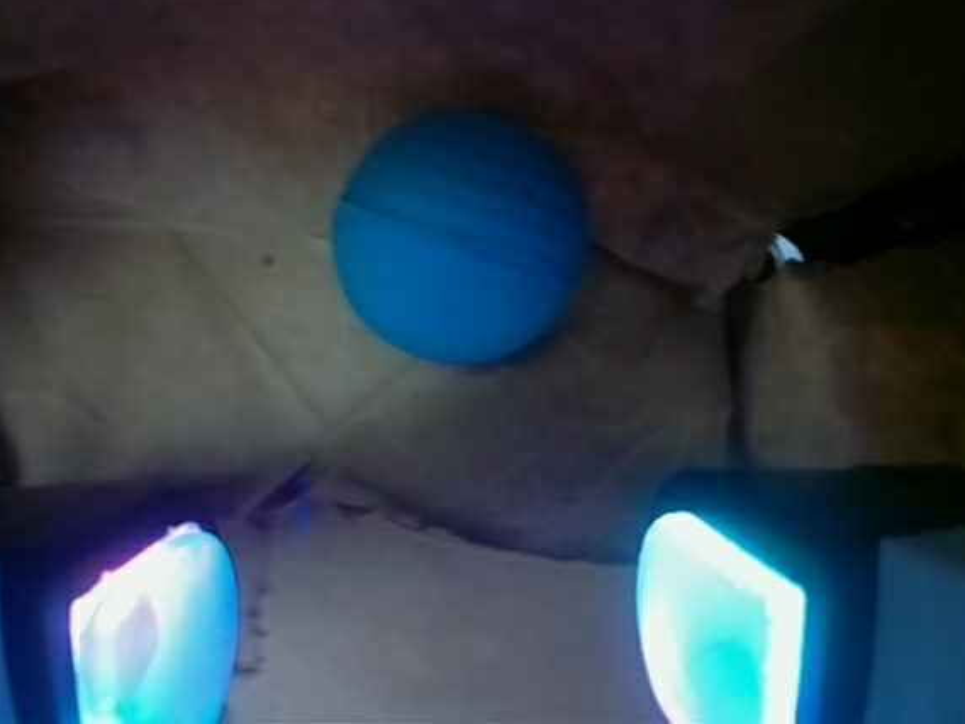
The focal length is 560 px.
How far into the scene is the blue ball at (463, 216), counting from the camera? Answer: From the lens, the blue ball at (463, 216) is about 7.9 cm away.
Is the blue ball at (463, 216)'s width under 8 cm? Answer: Yes.
